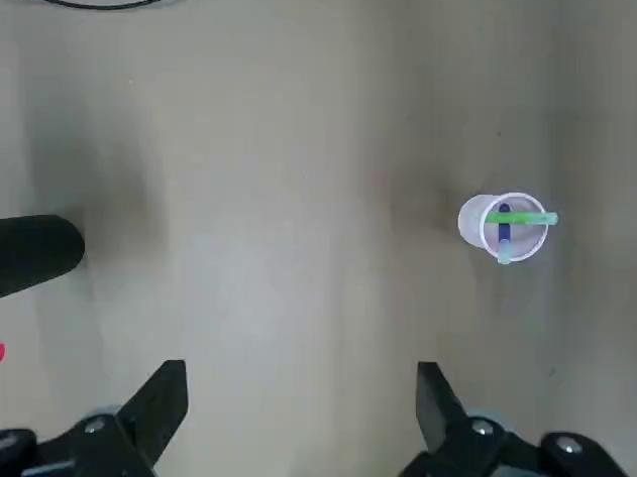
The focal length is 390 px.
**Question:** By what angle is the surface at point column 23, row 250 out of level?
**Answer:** 84°

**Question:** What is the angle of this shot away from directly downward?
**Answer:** 7°

